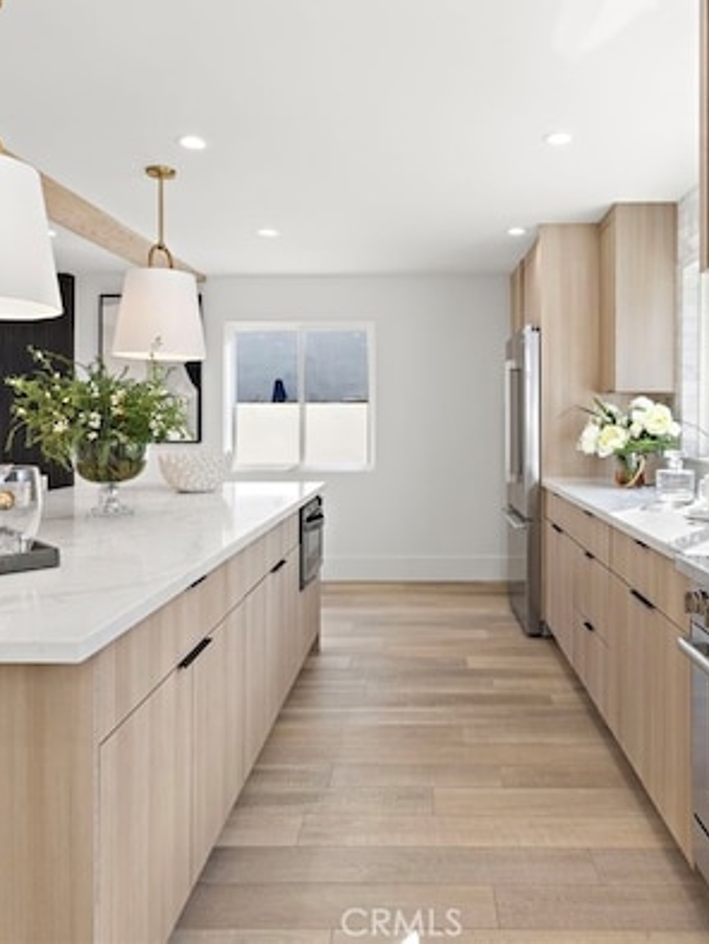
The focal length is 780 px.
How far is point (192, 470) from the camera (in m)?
3.510
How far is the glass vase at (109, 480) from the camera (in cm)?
277.3
